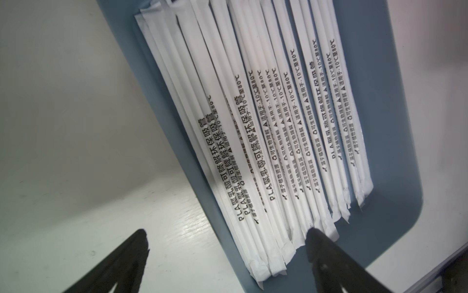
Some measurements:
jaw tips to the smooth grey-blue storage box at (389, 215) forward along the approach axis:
6.0 centimetres
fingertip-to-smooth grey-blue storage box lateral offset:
16.6 centimetres right
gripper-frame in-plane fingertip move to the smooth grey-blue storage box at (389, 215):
16.6 centimetres right / 5.2 centimetres down
